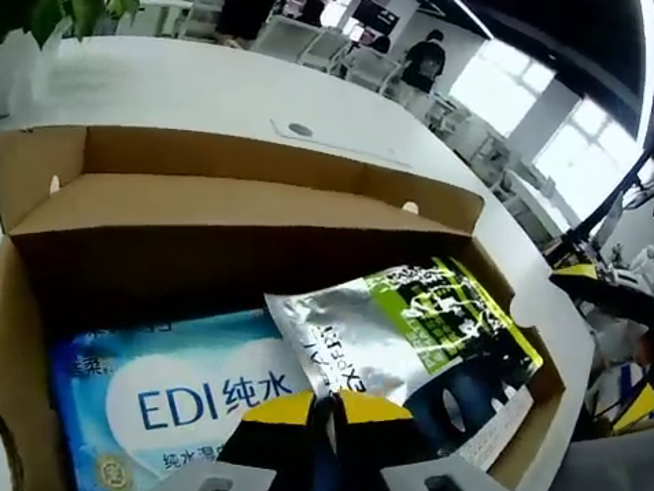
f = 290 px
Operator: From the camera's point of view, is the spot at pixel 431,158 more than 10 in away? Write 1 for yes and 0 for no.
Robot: 1
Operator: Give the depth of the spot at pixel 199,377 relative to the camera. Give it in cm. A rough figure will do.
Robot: 11
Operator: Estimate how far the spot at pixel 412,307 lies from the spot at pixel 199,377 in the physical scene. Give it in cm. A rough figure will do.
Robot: 12
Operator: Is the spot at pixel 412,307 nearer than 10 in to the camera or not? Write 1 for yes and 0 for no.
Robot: 1
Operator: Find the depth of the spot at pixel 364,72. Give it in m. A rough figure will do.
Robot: 2.89
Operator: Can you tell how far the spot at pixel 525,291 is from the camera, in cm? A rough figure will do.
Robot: 44
